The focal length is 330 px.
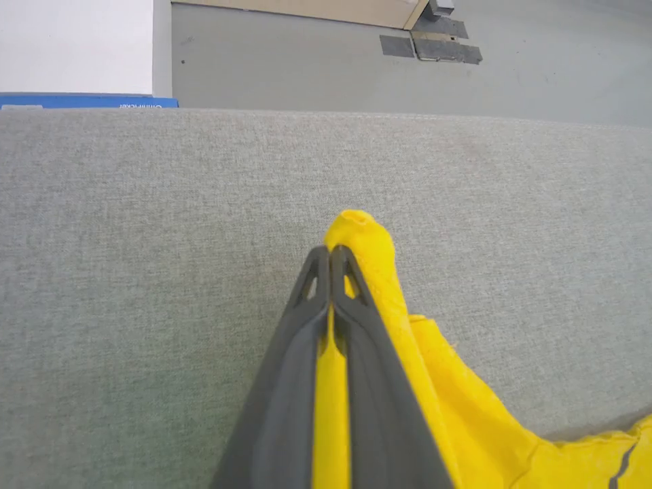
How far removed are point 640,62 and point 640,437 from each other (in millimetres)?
1288

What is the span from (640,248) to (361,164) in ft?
0.661

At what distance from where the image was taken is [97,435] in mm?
115

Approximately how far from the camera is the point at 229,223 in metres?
0.149

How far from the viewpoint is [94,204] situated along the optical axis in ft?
0.446

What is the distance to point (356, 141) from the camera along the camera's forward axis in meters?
0.183

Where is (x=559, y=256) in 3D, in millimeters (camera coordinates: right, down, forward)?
(138, 7, 196)

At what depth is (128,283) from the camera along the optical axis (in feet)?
0.429

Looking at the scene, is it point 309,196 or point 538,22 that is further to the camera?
point 538,22

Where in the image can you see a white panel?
(48,47)

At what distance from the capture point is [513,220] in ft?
0.639

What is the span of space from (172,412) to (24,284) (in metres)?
0.075

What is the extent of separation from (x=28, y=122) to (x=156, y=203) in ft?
0.234

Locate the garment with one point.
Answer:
(360, 235)

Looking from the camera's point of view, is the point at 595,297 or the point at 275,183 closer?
the point at 275,183

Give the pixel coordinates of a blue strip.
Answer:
(84, 104)

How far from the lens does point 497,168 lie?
20.5cm

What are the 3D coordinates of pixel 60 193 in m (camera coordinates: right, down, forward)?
(-0.112, -0.022, 0.134)

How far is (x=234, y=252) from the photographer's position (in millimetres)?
145

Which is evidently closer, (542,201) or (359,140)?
(359,140)
